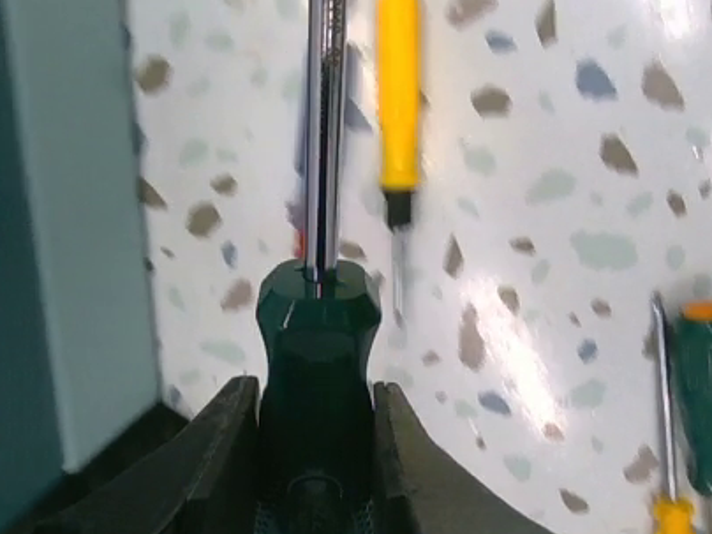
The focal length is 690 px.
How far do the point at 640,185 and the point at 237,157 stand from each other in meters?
0.180

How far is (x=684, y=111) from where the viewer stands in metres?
0.279

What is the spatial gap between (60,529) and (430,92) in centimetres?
25.7

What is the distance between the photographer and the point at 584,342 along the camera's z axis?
308mm

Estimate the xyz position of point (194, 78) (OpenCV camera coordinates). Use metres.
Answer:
(-0.075, -0.087, 0.320)

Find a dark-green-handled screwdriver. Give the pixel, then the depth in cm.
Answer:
(314, 420), 12.5 cm

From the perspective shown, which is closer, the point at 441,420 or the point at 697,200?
the point at 697,200

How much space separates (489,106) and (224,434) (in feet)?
0.731

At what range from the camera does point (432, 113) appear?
300 mm

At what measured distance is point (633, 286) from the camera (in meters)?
0.298

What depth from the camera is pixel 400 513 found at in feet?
0.264

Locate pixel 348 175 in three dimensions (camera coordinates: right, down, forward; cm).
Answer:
(-0.4, -4.2, 31.4)

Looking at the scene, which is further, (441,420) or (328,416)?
(441,420)

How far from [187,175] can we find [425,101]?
0.119m

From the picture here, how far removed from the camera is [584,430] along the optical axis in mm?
317

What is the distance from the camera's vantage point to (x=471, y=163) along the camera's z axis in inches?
11.86

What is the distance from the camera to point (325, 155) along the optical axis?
0.119m

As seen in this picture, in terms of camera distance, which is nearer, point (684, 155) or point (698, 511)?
point (684, 155)
